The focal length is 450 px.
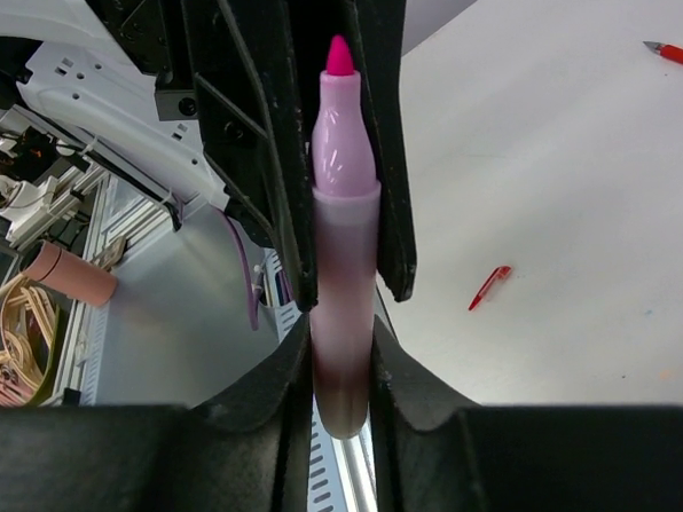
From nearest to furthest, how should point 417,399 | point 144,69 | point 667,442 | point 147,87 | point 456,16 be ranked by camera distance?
1. point 667,442
2. point 417,399
3. point 144,69
4. point 147,87
5. point 456,16

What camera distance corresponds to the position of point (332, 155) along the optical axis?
0.271ft

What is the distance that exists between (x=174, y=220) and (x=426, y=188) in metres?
0.472

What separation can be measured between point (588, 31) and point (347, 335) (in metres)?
0.532

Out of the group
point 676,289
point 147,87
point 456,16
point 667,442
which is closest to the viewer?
point 667,442

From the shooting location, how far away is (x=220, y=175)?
13.2 centimetres

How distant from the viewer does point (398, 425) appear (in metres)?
0.073

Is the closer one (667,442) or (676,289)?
(667,442)

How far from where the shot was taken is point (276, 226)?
0.337 feet

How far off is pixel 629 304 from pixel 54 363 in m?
1.402

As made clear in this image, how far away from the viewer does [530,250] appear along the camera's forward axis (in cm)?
39.5

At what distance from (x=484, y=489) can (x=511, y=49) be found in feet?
1.966

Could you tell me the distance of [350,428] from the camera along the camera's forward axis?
0.123 meters

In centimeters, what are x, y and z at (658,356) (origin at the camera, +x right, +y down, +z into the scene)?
(21.8, 6.9, 30.1)

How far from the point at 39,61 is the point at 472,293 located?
41.9 centimetres

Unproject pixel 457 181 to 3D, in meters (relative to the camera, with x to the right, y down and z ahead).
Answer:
(0.125, -0.080, 0.481)

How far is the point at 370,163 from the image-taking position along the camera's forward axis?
0.282 ft

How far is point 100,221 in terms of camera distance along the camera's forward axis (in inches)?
39.34

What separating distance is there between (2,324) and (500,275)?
160.7cm

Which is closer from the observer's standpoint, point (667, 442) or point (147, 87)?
point (667, 442)

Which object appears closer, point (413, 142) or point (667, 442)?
point (667, 442)

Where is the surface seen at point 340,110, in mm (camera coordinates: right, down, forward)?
(0, -26, 81)

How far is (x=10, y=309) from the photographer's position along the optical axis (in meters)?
1.434
